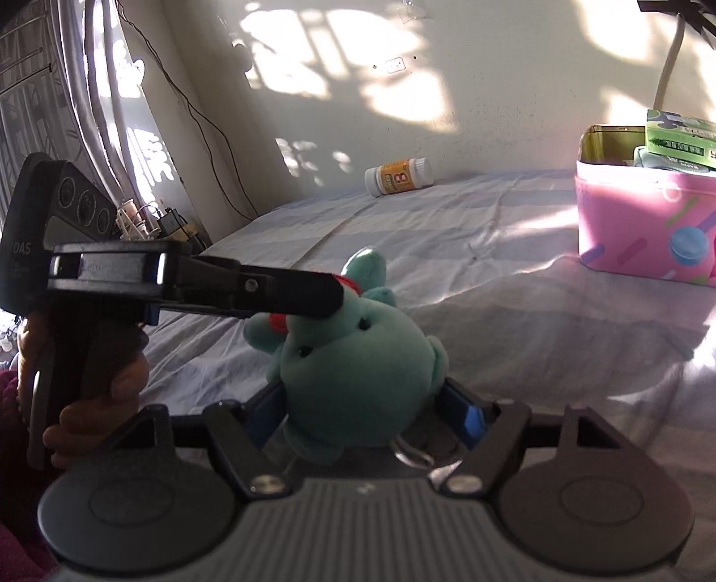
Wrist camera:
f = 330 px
Of pixel <421, 121> and pixel <147, 137>, the one with the larger depth is pixel <147, 137>.
Compared with pixel <502, 246>, pixel <235, 252> is farther from the lens by 30.5 centimeters.
The distance from pixel <189, 385> to pixel <235, 252> is 36.9 centimeters.
As for pixel <412, 306> and pixel <225, 430>, the farther away is pixel <412, 306>.
The z-distance from the camera to pixel <189, 385> is 24.9 centimeters.
Pixel <147, 137> lies at a distance from pixel <225, 430> of about 100.4 centimeters.
A string stretched from pixel <421, 121> to pixel <502, 246> would measure 36.5 centimeters.
